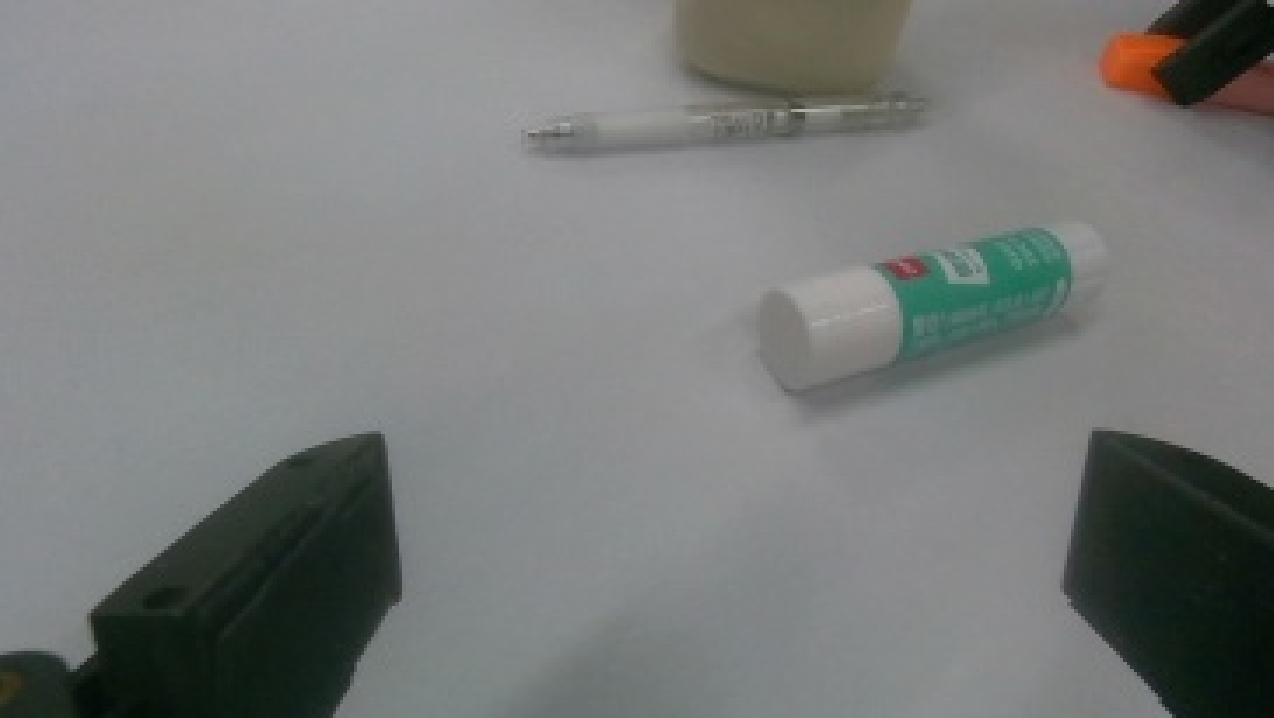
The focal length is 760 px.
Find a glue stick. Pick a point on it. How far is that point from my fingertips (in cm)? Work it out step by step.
Where the fingertips would meet: at (723, 467), depth ≈ 11.4 cm
Glue stick: at (862, 320), depth ≈ 17.8 cm
Forward = object depth - fingertip depth = 17.8 - 11.4 = 6.4 cm
Right of the fingertips ≈ 3.8 cm
Down from the fingertips ≈ -3.0 cm
Total distance = √(forward² + right² + down²) = √(6.4² + 3.8² + (-3.0)²) = 8.0 cm
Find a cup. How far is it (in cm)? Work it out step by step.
Pixel: (789, 43)
Edges: (680, 45), (897, 45)
Apparent span = 897 - 680 = 217 px
Actual span ≈ 7.7 cm
Depth = focal length · actual span / apparent span = 760 · 7.7 / 217 = 27.0 cm
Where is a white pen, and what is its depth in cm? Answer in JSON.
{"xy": [768, 117], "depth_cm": 25.9}
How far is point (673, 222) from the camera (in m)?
0.232
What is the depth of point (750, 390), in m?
0.191
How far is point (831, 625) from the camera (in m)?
0.153
